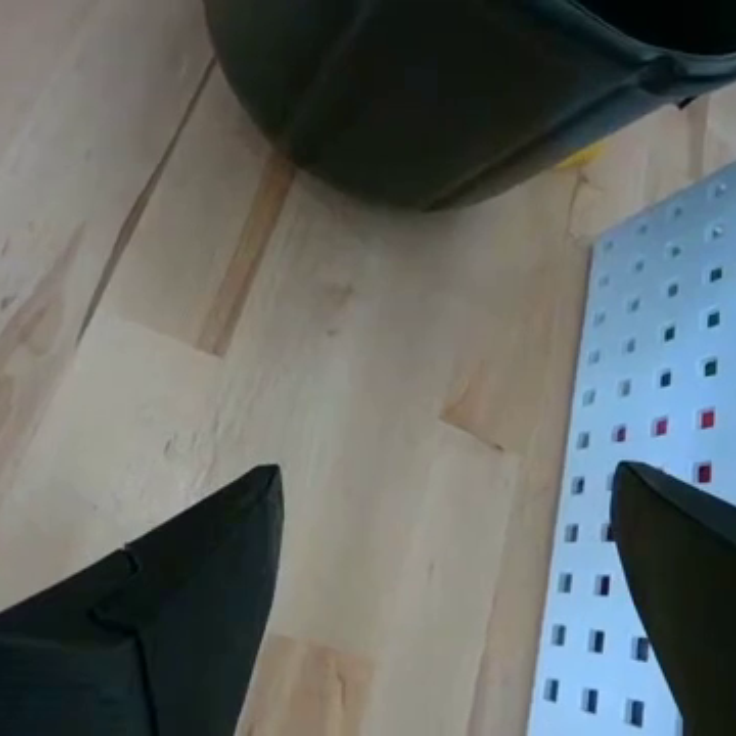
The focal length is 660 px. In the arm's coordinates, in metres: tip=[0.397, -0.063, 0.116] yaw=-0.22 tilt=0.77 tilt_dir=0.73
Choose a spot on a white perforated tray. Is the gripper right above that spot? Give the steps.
White perforated tray: at (718, 354)
Where the gripper would land: (235, 518)
Error right in the picture ≈ 0.152 m
Error up in the picture ≈ 0.057 m
Picture right, in the arm's axes = (cos(yaw), sin(yaw)) = (cos(-0.22), sin(-0.22)) = (0.976, -0.218)
Picture up, in the arm's axes = (-sin(yaw), cos(yaw)) = (0.218, 0.976)
Move = error right × picture right + error up × picture up = 0.152 × (0.976, -0.218) + 0.057 × (0.218, 0.976) = (0.161, 0.022) m
New position = tip + move = (0.397, -0.063) + (0.161, 0.022) = (0.558, -0.041) m
Length of the move = √(0.161² + 0.022²) = 0.162 m
Lined up (within 0.02 m)? 0.162 ≥ 0.02, so no
